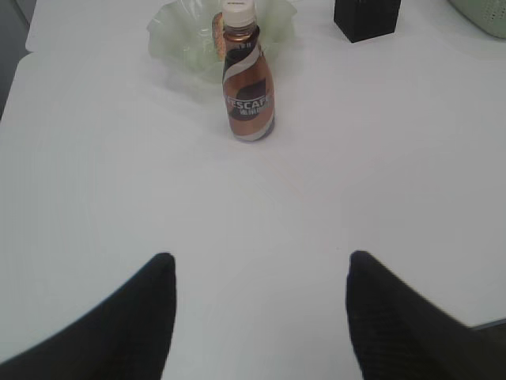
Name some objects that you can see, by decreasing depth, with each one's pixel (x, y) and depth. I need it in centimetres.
- pale green bowl: [181, 32]; 61.6 cm
- black box: [360, 20]; 57.2 cm
- brown coffee bottle: [247, 78]; 41.7 cm

